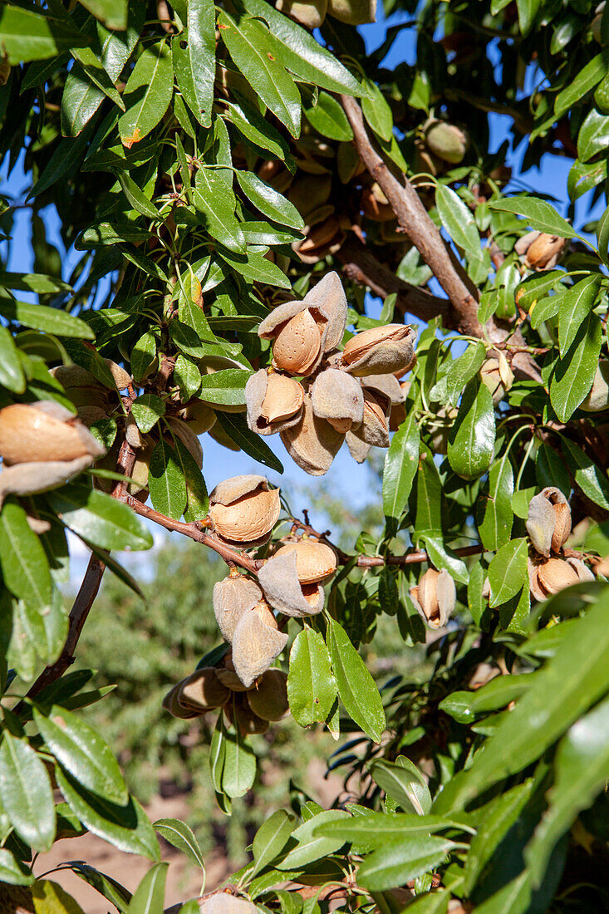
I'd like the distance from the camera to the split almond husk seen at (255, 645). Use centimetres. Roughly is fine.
39 centimetres
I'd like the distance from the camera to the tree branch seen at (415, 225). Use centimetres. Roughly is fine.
54 centimetres
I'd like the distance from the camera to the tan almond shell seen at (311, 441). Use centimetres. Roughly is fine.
39 centimetres
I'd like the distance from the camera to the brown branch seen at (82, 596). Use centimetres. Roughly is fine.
42 centimetres
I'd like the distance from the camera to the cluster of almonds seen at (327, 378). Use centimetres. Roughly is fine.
38 centimetres
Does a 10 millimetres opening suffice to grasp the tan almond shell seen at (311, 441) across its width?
No
